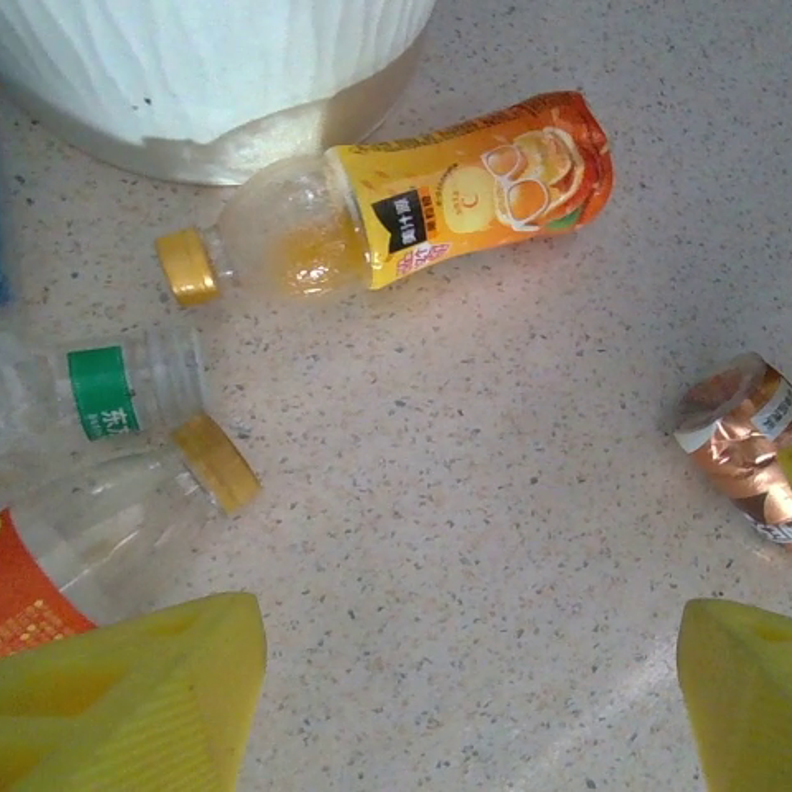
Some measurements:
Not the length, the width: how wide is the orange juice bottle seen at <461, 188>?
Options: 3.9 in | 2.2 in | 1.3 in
2.2 in
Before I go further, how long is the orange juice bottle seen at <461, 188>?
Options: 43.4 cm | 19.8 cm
19.8 cm
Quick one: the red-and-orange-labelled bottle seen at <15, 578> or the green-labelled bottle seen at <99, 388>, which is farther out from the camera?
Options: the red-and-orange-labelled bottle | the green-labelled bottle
the green-labelled bottle
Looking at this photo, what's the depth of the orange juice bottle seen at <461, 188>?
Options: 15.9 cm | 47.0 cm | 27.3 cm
27.3 cm
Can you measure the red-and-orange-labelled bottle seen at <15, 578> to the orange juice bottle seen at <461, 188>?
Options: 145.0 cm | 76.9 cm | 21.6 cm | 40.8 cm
21.6 cm
